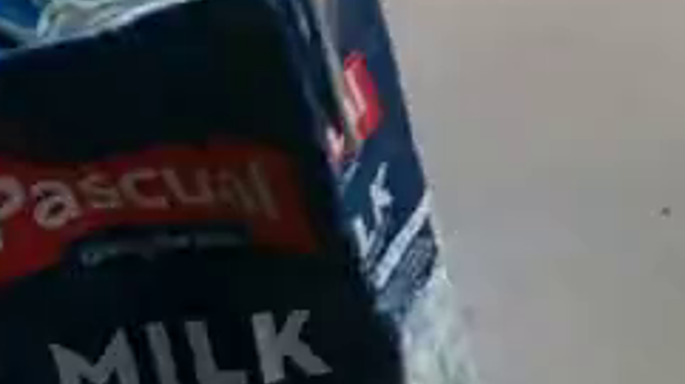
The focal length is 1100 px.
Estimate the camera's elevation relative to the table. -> around 264 millimeters
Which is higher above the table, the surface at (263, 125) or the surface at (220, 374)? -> the surface at (263, 125)
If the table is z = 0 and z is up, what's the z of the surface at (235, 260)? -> around 154 millimeters
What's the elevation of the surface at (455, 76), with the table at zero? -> around 0 millimeters
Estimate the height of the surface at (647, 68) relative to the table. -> around 0 millimeters
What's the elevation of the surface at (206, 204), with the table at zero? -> around 166 millimeters
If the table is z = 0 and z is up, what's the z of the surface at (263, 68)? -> around 187 millimeters
